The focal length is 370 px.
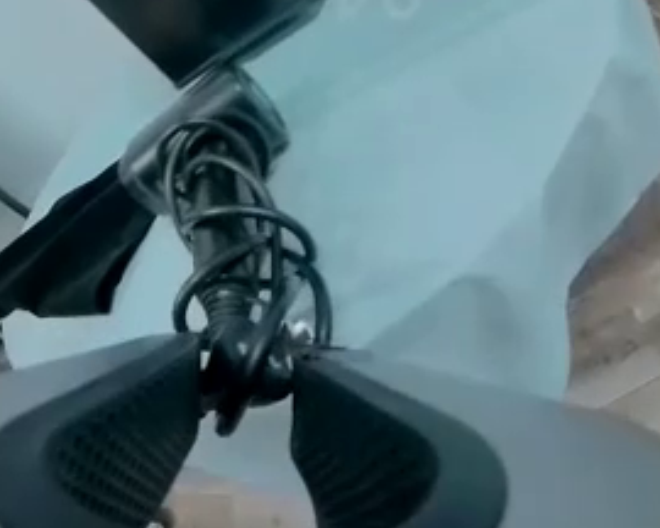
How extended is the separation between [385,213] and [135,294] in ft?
0.65

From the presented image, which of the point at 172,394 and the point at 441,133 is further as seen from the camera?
the point at 441,133

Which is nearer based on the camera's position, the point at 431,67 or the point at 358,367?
the point at 358,367

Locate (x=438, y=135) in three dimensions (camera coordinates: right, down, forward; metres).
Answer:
(0.061, -0.066, 0.192)

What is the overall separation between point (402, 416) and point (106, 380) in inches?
2.48

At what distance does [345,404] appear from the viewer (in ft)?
0.30

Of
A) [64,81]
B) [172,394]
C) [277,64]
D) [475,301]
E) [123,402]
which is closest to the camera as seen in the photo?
[123,402]

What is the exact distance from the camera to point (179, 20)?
0.978 feet

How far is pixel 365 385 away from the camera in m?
0.09

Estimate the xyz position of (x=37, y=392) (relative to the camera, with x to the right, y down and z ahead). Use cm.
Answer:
(-5.8, 3.1, 6.3)

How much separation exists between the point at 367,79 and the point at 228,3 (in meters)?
0.18

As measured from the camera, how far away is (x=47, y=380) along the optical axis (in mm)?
69

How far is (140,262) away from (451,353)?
24.0 centimetres

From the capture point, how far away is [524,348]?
0.15 metres

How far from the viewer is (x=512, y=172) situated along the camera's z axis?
6.38 inches

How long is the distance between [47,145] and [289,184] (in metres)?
1.30

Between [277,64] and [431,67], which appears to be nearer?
[431,67]

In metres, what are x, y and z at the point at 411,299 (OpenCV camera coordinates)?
(0.035, 0.016, 0.166)

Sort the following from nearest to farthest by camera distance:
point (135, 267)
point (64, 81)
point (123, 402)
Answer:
point (123, 402), point (135, 267), point (64, 81)

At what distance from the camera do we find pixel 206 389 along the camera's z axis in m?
0.11

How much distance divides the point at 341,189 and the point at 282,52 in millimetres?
215

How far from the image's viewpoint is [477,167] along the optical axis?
0.567 ft

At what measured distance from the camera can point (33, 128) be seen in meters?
0.96
